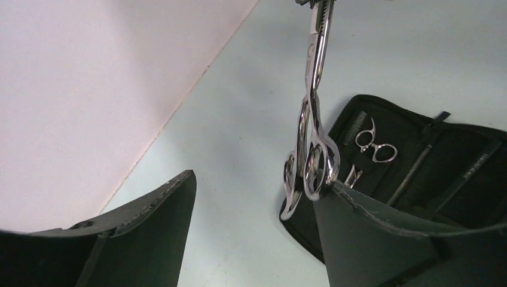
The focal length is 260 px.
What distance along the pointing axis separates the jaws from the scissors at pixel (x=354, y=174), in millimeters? 99
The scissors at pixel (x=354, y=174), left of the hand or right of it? right
